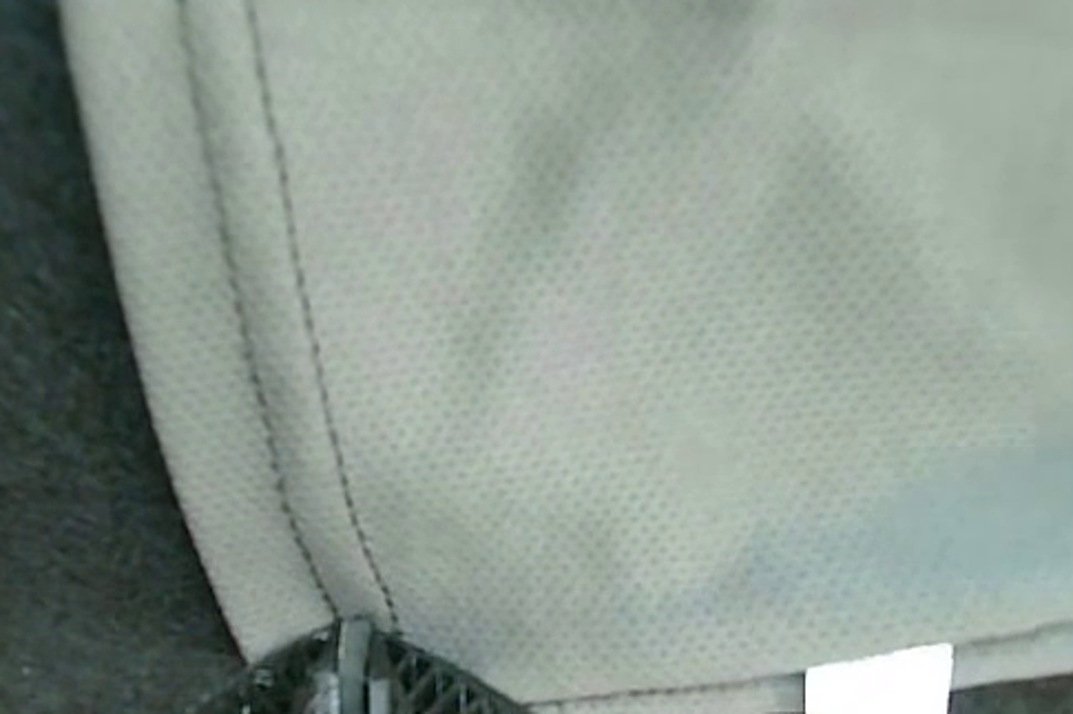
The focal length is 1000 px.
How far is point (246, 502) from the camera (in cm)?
14.2
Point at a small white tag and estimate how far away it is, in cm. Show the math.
Location: (883, 701)
Opposite edges: (806, 700), (948, 700)
Apparent span = 948 - 806 = 142 px
True span ~ 2.2 cm
Depth = focal length * true span / apparent span = 1000 * 2.2 / 142 = 15.5 cm
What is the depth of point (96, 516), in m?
0.13
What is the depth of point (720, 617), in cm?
15.3
